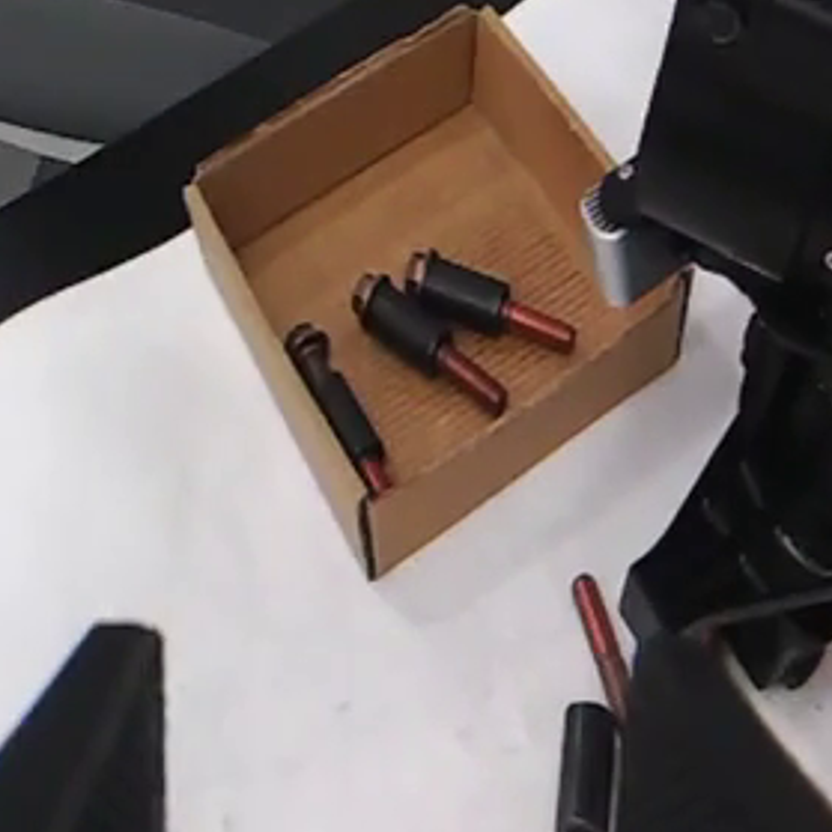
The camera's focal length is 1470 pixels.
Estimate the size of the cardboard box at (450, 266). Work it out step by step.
Actual span ≈ 15.1 cm
Edges: (270, 383), (609, 165)
Span in pixels = √((609 - 270)² + (383 - 165)²) = 403 px
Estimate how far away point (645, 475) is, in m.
0.510
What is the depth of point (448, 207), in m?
0.593
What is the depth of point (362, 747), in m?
0.460
